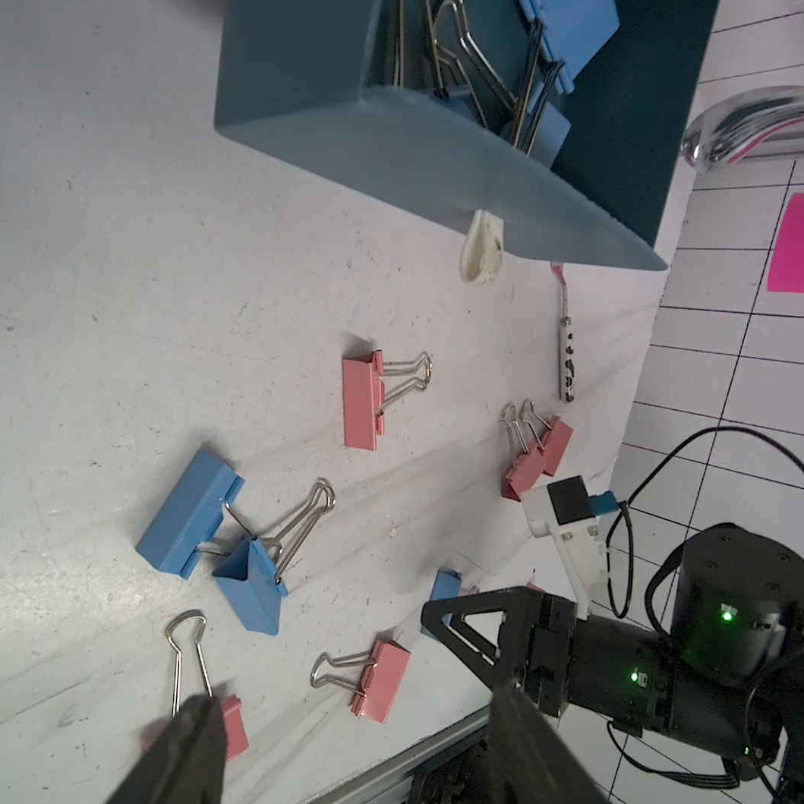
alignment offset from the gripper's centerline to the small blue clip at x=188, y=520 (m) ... 0.068 to the left; 0.052 down
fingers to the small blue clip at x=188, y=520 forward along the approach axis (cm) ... 12.3
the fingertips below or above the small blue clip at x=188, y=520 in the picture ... below
